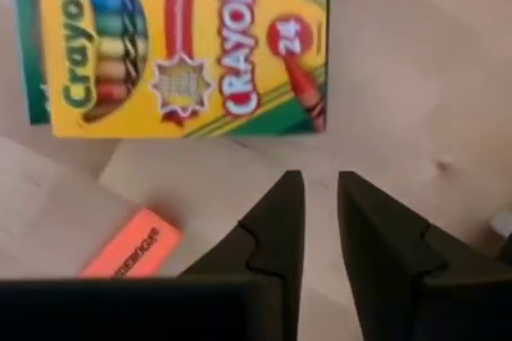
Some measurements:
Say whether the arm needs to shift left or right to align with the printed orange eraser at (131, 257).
Left.
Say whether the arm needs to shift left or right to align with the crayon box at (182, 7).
Left.
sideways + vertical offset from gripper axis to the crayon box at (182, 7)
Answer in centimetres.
Left by 4.5 centimetres, up by 4.3 centimetres.
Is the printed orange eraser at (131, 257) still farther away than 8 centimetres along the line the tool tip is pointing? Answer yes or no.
No.
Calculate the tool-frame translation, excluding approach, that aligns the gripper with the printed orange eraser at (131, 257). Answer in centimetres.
Left by 7.5 centimetres, down by 5.7 centimetres.
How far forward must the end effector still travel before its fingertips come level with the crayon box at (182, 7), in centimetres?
About 4.6 centimetres.
